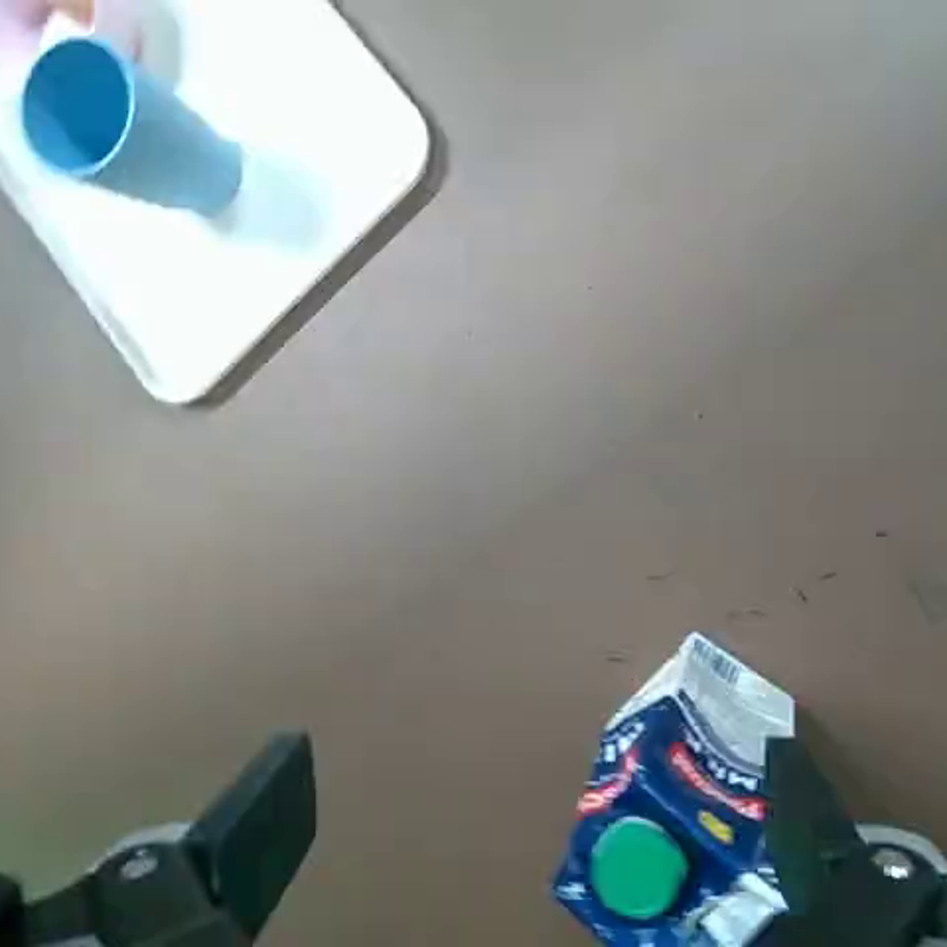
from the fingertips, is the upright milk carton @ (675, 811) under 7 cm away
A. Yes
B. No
B.

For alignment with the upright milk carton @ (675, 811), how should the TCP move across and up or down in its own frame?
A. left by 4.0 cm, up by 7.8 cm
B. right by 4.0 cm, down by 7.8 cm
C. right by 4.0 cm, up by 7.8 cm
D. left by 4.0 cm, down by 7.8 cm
B.

